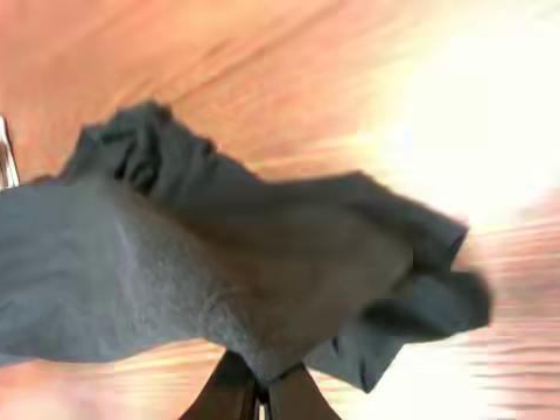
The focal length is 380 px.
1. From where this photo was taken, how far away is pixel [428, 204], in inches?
11.4 inches
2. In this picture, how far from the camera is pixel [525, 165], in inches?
10.2 inches
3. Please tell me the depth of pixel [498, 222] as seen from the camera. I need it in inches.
10.5 inches
